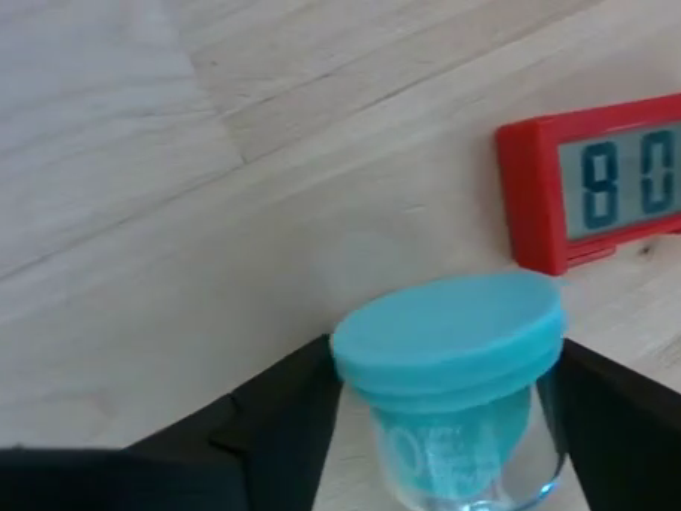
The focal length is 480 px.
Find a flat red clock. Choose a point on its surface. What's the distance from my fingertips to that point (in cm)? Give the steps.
Where the fingertips would meet: pixel (442, 357), depth ~ 11.0 cm
Flat red clock: pixel (625, 176), depth ~ 10.6 cm
Ahead = object depth - fingertip depth = 10.6 - 11.0 = -0.4 cm
Right of the fingertips ~ 4.0 cm
Down from the fingertips ~ -4.0 cm
Distance = sqrt(ahead**2 + right**2 + down**2) = sqrt((-0.4)**2 + 4.0**2 + (-4.0)**2) = 5.7 cm
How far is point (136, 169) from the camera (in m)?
0.088
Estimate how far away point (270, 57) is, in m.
0.092
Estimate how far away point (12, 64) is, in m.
0.080
